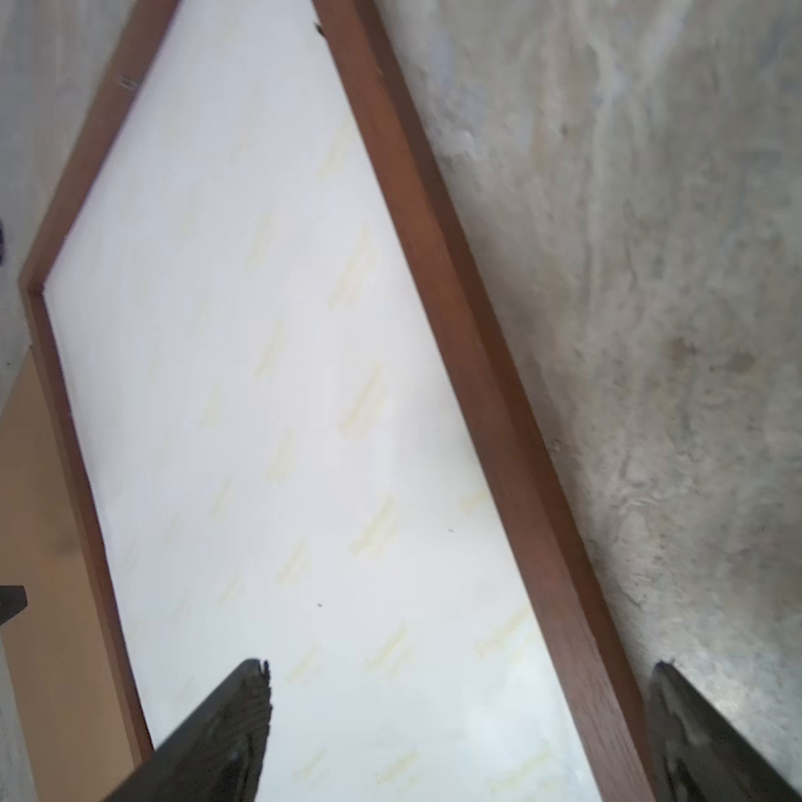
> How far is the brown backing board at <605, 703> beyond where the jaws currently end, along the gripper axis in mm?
about 18 millimeters
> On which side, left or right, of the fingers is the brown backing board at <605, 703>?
right
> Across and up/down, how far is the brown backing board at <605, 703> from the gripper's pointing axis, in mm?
right by 41 millimeters, down by 32 millimeters
